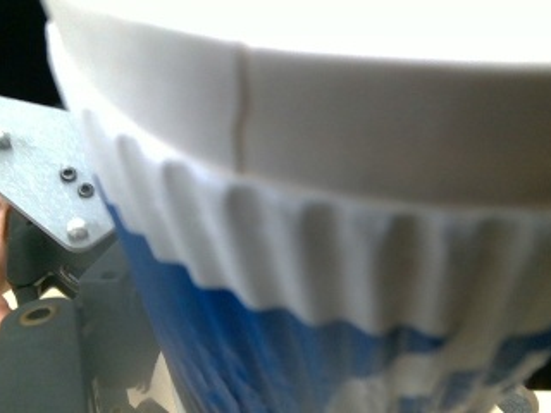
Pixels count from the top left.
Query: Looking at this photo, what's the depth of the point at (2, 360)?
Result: 59 mm
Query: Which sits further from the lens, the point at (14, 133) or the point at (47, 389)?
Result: The point at (14, 133)
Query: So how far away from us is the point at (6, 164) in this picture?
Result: 124 mm
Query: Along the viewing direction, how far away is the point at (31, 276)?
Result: 146 mm
